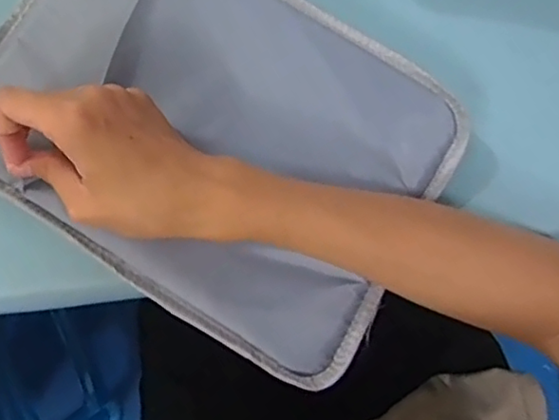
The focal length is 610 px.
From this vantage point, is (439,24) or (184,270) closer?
(184,270)

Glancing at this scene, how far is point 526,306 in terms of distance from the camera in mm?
398

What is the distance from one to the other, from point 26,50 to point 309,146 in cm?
20.6

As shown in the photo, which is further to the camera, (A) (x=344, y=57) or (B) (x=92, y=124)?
(A) (x=344, y=57)

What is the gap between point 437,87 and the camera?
1.413ft

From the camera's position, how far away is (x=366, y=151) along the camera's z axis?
42.6cm

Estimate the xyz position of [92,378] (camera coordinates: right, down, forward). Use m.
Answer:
(-0.312, 0.276, 0.998)

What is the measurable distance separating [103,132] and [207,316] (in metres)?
0.141

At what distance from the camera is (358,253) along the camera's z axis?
0.376 meters

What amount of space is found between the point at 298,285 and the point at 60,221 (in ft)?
0.523

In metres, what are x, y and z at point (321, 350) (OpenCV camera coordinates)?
(0.023, 0.088, 0.409)

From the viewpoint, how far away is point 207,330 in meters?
0.393

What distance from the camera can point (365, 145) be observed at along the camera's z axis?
0.426m

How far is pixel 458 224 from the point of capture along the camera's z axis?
0.400 m

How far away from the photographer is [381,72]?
427 millimetres

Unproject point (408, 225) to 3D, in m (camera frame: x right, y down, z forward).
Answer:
(0.074, 0.008, 0.383)

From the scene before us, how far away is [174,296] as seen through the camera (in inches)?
15.39

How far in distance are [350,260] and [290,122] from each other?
4.12 inches

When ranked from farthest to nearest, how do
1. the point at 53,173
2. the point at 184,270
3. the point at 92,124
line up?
the point at 184,270, the point at 53,173, the point at 92,124

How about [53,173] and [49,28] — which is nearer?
[53,173]

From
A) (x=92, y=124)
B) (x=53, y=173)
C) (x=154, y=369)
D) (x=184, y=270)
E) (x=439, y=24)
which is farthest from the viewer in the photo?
(x=154, y=369)

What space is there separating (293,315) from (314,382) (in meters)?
0.043

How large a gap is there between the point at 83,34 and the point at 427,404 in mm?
439
